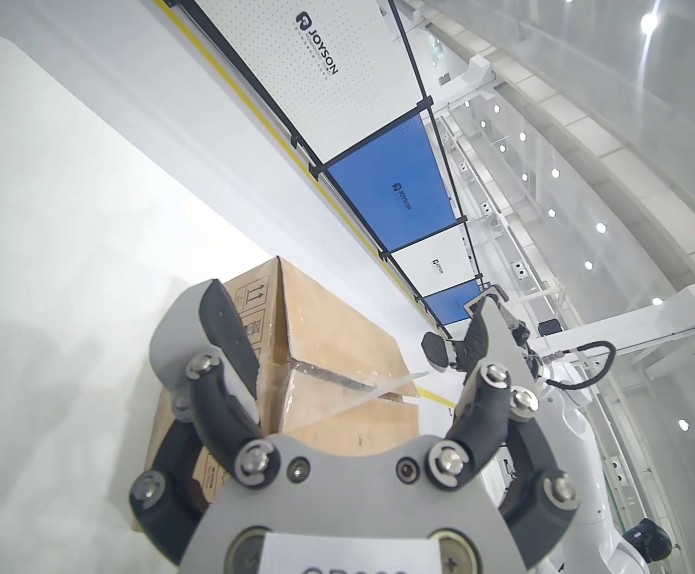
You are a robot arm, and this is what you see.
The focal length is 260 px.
point (x=150, y=495) distance to camera = 0.061 m.
point (x=423, y=56) distance to camera = 5.993 m.
point (x=355, y=420) distance to camera = 0.280 m.
point (x=186, y=261) distance to camera = 0.355 m.
point (x=418, y=168) distance to camera = 2.642 m.
point (x=107, y=54) distance to camera = 0.989 m.
